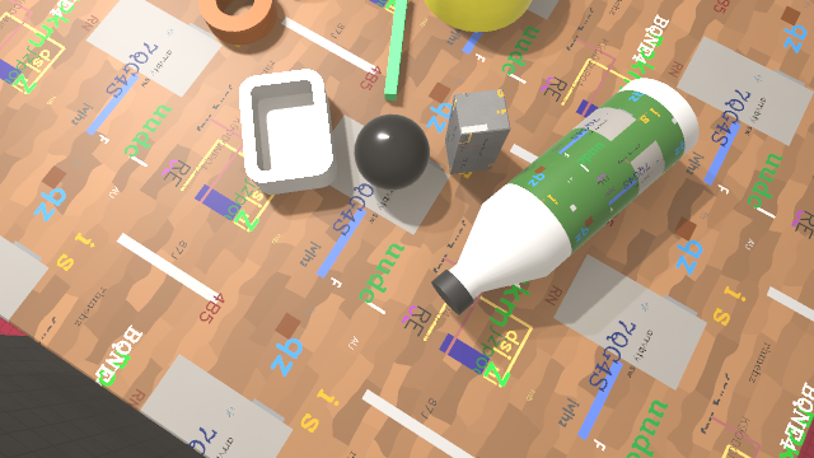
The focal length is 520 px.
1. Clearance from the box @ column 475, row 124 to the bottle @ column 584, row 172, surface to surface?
2.1 centimetres
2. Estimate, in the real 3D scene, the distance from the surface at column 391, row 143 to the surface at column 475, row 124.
6.0 centimetres
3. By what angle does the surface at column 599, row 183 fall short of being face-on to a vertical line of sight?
16 degrees
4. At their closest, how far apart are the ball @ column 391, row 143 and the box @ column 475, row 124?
1.6 centimetres
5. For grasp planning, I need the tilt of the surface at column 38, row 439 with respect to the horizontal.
90 degrees
